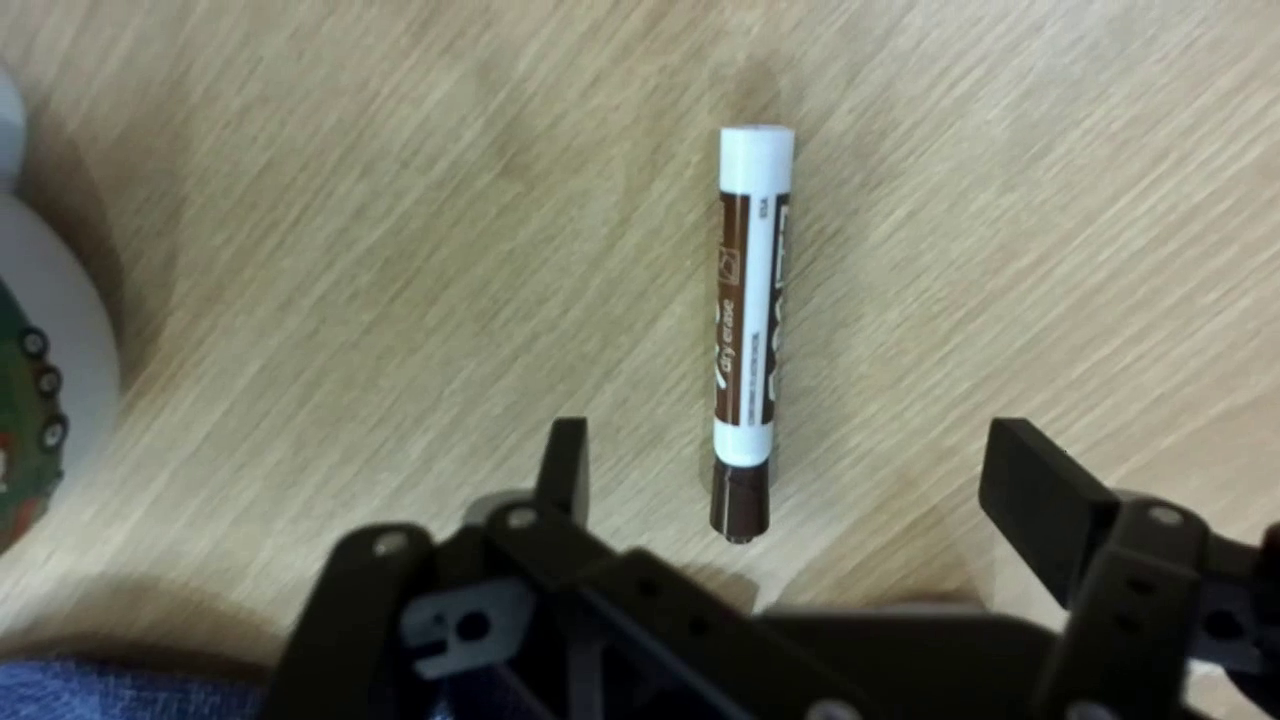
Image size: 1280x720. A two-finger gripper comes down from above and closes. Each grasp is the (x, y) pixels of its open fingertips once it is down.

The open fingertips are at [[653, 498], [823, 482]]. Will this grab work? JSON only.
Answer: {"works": false, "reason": "off_balance"}

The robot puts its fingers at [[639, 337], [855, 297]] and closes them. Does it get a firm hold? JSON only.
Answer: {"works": true}

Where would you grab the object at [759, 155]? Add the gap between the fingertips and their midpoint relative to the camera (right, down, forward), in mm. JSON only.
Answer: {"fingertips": [[677, 350], [811, 349]], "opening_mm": 38, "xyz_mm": [28, -3, 209]}

